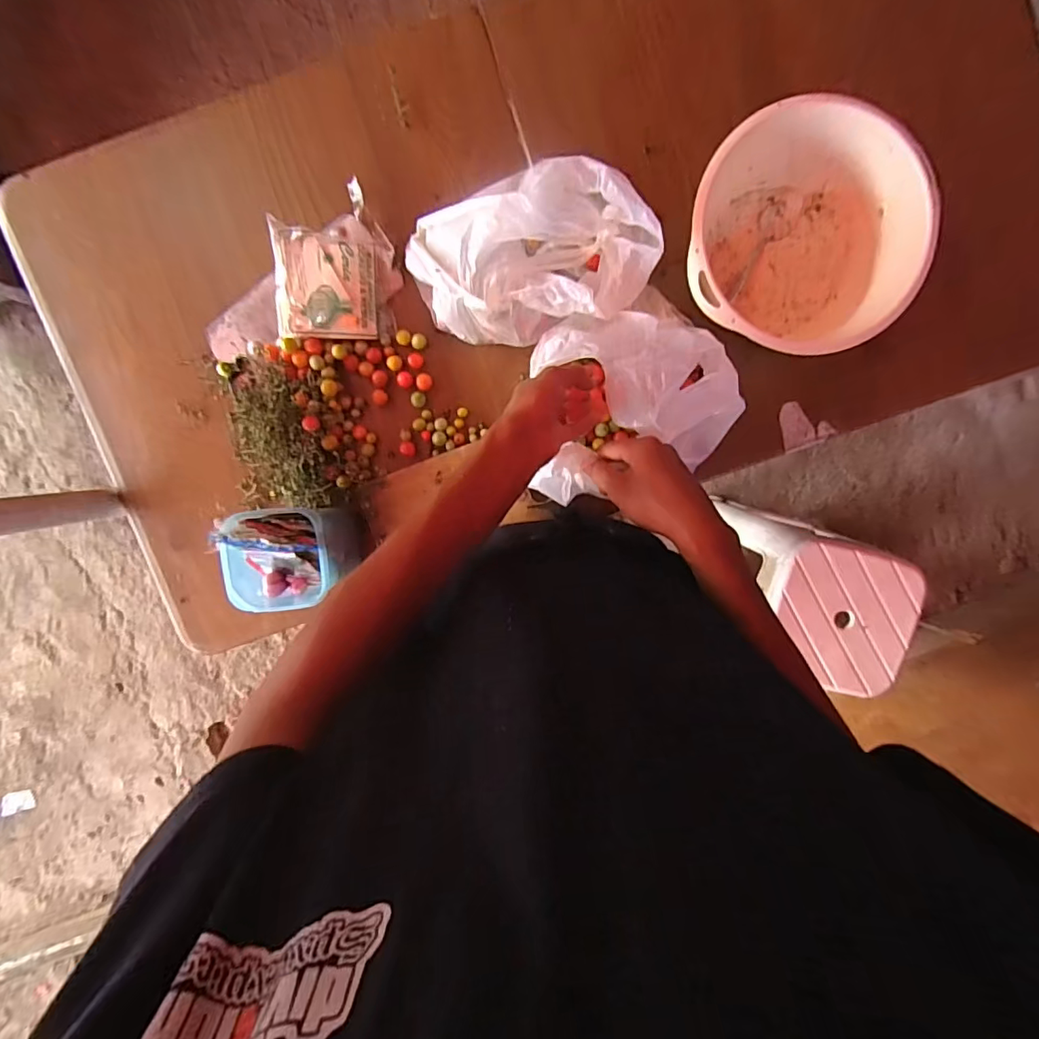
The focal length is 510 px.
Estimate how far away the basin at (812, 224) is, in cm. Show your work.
Endpoints: (812, 93), (812, 357)
True span ≈ 29.0 cm
Span in pixels = 357 − 93 = 264 px
Depth = focal length × true span / span in pixels = 510 × 29.0 / 264 = 56.0 cm
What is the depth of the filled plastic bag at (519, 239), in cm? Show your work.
Endpoints: (431, 317), (652, 210)
True span ≈ 26.1 cm
Span in pixels = √((652 − 431)² + (317 − 210)²) = 246 px
Depth = focal length × true span / span in pixels = 510 × 26.1 / 246 = 54.1 cm
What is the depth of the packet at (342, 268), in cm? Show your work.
Endpoints: (353, 177), (353, 340)
True span ≈ 18.9 cm
Span in pixels = 340 − 177 = 163 px
Depth = focal length × true span / span in pixels = 510 × 18.9 / 163 = 59.1 cm
